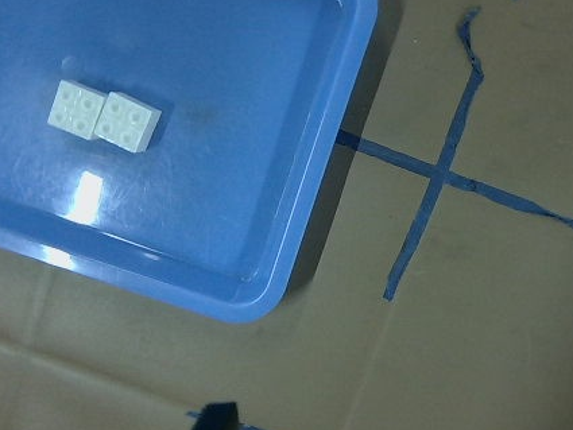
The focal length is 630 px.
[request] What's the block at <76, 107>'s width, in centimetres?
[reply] roughly 3.1 cm
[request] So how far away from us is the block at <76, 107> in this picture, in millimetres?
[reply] Looks like 432 mm.
